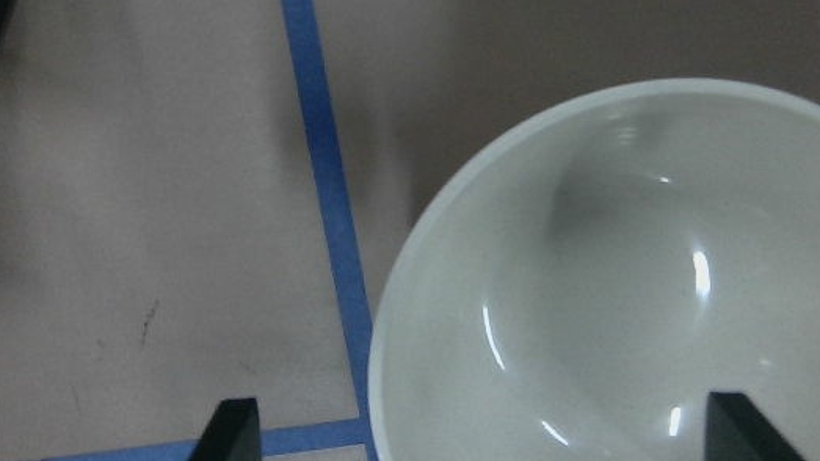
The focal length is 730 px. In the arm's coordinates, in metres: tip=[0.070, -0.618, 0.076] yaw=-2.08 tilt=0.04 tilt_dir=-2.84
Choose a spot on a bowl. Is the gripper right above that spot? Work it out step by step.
Bowl: pixel (662, 242)
Where the gripper would land: (453, 285)
Gap right in the picture ≈ 0.070 m
Gap up in the picture ≈ 0.014 m
Picture right, in the arm's axes = (cos(yaw), sin(yaw)) = (cos(-2.08), sin(-2.08)) = (-0.487, -0.873)
Picture up, in the arm's axes = (-sin(yaw), cos(yaw)) = (0.873, -0.487)
Move = gap right × picture right + gap up × picture up = 0.070 × (-0.487, -0.873) + 0.014 × (0.873, -0.487) = (-0.022, -0.068) m
New position = tip + move = (0.070, -0.618) + (-0.022, -0.068) = (0.048, -0.686) m
Distance to move = √((-0.022)² + (-0.068)²) = 0.071 m
Lined up (within 0.02 m)? 0.071 ≥ 0.02, so no
